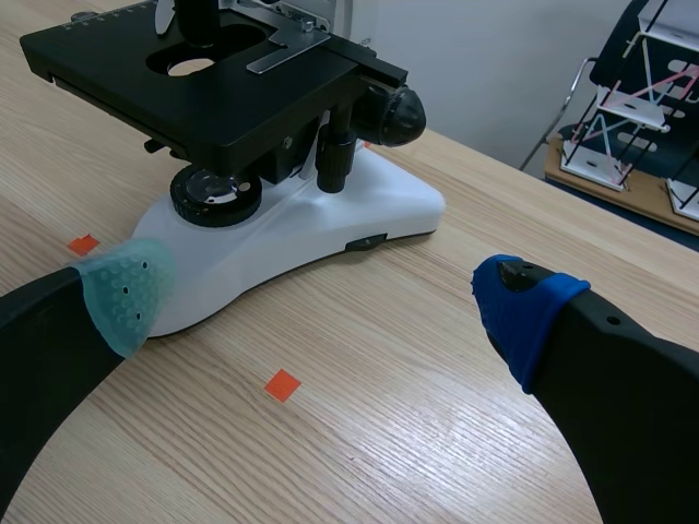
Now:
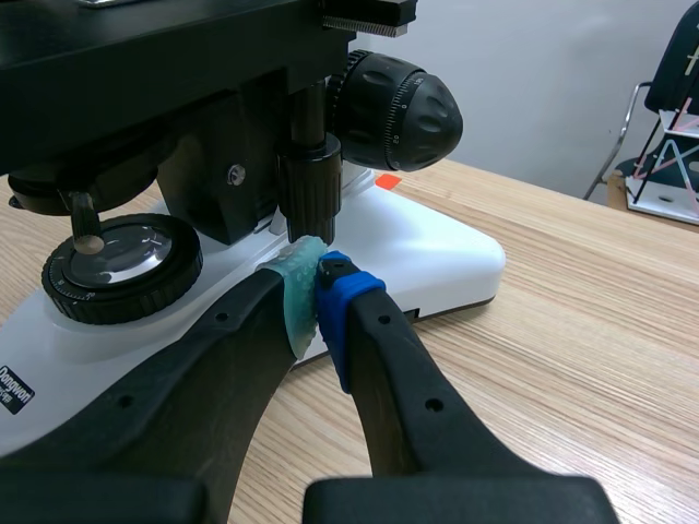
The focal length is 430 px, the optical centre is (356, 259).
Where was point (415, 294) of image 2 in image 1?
[385, 223]
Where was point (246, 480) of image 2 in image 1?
[281, 325]
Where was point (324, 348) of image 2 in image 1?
[327, 253]
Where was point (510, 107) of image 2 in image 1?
[477, 63]
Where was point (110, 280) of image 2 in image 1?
[213, 202]
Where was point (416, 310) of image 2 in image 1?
[385, 234]
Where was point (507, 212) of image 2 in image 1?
[453, 170]
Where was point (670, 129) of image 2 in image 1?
[601, 105]
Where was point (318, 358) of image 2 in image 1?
[321, 260]
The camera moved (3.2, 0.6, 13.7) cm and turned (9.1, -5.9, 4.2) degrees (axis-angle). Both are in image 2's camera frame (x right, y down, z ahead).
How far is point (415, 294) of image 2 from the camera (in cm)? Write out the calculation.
Match in image 1: (385, 223)
Lens distortion: small
Corrected for the turn = (385, 223) rotated by (-9.1, 5.9, -4.2) degrees = (430, 288)
Disparity in x = 430 - 415 = 15 px
Pixels from centre = 430 - 356 = 74 px
Depth = (focal length · move right - pixels from centre · move ahead) / disparity = (430 · 3.2 - 74 · 13.7) / 15 = (1376 - 1013.8) / 15 = 362.2 / 15 = 24.1 cm
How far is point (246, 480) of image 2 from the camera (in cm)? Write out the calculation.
Match in image 1: (281, 325)
Lens distortion: small
Corrected for the turn = (281, 325) rotated by (-9.1, 5.9, -4.2) degrees = (332, 400)
Disparity in x = 332 - 246 = 86 px
Pixels from centre = 332 - 356 = -24 px
Depth = (focal length · move right - pixels from centre · move ahead) / disparity = (430 · 3.2 - (-24) · 13.7) / 86 = (1376 - (-328.8)) / 86 = 1704.8 / 86 = 19.8 cm
